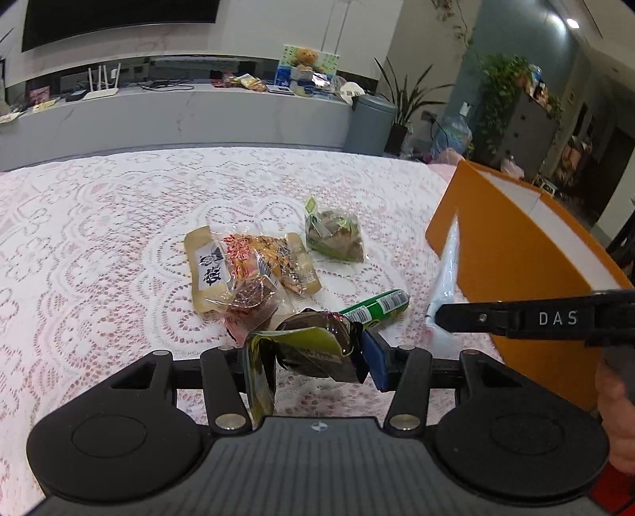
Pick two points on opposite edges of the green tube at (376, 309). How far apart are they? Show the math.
Physical span ≈ 2.0 cm
Endpoints: (371, 297), (381, 320)
Span in the image = √((381 − 371)² + (320 − 297)²) = 25 px
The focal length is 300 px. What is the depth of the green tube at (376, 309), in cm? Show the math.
Depth = focal length × physical span / span in the image = 300 × 2.0 / 25 = 24.0 cm
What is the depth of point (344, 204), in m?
0.39
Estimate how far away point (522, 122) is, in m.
2.13
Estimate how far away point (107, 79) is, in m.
1.07
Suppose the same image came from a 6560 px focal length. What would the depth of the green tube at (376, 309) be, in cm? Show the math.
Depth = focal length × physical span / span in the image = 6560 × 2.0 / 25 = 524.8 cm
